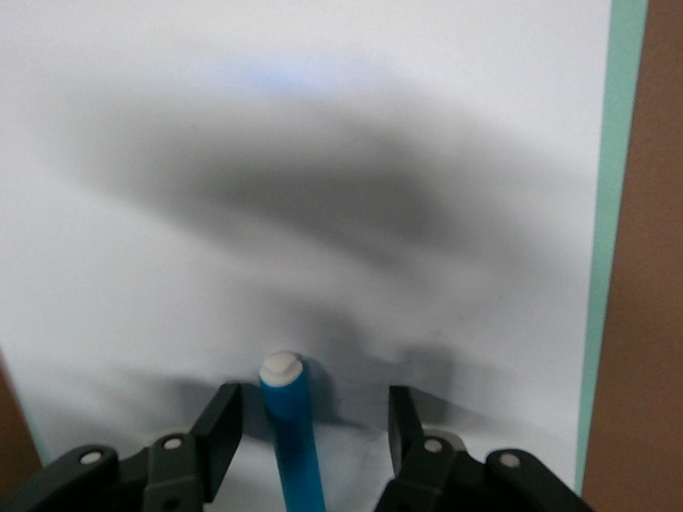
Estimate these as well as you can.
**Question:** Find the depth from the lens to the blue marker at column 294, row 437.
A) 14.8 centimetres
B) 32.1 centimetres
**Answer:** A

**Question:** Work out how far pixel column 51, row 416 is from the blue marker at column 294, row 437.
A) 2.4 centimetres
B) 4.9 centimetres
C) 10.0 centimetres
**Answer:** C

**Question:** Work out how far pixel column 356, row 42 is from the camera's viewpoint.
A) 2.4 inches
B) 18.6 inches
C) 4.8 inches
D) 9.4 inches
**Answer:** C

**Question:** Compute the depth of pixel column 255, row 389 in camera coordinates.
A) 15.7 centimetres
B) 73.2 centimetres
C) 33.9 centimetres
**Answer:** A

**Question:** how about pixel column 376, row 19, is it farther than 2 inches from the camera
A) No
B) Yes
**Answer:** B

